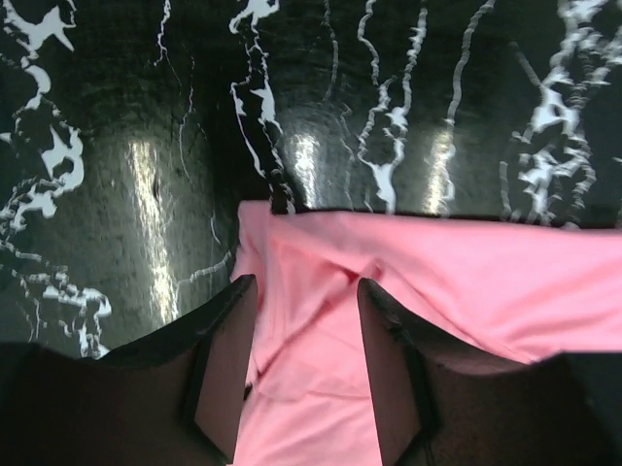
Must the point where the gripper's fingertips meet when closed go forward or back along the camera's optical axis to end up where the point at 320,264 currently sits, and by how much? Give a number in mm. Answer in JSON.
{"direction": "forward", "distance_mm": 50}

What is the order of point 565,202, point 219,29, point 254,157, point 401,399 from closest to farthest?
point 401,399 < point 219,29 < point 254,157 < point 565,202

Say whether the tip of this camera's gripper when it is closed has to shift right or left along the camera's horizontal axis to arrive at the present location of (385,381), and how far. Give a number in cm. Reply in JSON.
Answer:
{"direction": "right", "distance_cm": 2.1}

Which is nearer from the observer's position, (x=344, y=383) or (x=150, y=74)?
(x=150, y=74)

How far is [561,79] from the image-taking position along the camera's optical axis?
199 mm

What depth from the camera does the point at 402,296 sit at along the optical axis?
8.68 inches

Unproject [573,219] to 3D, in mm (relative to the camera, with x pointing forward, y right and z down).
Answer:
(240, 168, -11)

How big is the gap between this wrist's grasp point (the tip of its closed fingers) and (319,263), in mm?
50

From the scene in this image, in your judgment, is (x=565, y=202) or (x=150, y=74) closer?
(x=150, y=74)

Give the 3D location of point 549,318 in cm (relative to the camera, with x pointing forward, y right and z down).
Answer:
(26.3, 16.6, 5.8)

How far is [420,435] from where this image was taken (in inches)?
2.67

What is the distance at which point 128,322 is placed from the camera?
0.657 feet

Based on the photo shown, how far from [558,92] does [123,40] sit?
0.215m

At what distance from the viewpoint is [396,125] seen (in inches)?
7.48

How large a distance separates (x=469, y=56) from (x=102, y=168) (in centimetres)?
18.1

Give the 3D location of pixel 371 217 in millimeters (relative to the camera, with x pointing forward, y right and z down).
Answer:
(205, 32, -10)

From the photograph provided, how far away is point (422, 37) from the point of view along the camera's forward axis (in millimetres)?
176

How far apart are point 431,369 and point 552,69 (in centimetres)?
20.2

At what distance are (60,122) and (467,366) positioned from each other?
0.176 metres

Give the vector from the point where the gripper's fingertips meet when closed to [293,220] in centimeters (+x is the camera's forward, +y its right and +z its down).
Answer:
(4.3, -0.7, -2.7)

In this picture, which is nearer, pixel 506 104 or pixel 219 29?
pixel 219 29

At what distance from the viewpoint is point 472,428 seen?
5.4cm

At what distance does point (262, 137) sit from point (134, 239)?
0.080m

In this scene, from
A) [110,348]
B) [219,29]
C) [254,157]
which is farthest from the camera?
[110,348]

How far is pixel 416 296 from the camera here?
0.735 ft

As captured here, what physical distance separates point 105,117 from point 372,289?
133mm

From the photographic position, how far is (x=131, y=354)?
2.77 inches
